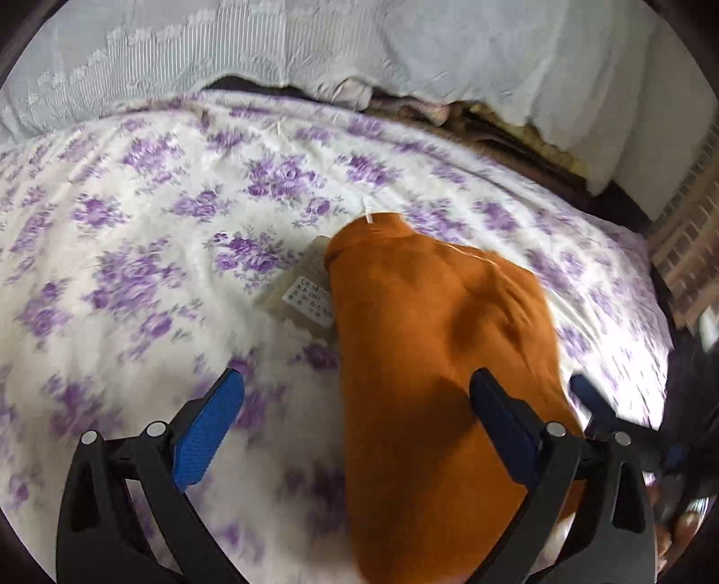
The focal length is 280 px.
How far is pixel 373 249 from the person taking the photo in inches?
6.00

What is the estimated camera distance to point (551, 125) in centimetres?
38.3

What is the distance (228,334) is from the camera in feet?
0.47

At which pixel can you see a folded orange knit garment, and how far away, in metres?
[432,373], 0.109 metres

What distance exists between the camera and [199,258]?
0.17 m

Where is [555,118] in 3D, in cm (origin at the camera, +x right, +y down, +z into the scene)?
(41.4, -36.5, 37.0)

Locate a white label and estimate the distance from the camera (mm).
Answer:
(306,297), 171 mm

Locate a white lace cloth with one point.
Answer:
(315, 45)

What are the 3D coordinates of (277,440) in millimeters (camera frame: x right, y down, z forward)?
(-38, 70, 116)

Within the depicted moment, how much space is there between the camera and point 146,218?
17.2cm

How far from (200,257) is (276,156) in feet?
0.45

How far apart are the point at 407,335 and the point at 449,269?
0.06 meters

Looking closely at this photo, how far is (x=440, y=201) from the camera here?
26.8 cm

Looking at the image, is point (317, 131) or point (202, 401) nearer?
point (202, 401)

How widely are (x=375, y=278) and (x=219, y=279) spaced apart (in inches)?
3.96

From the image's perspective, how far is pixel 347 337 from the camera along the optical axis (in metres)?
0.13

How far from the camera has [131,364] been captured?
11.1cm

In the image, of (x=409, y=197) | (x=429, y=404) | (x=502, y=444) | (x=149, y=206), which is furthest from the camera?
(x=409, y=197)

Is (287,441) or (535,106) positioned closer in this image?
(287,441)

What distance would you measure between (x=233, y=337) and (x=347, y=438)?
0.273ft
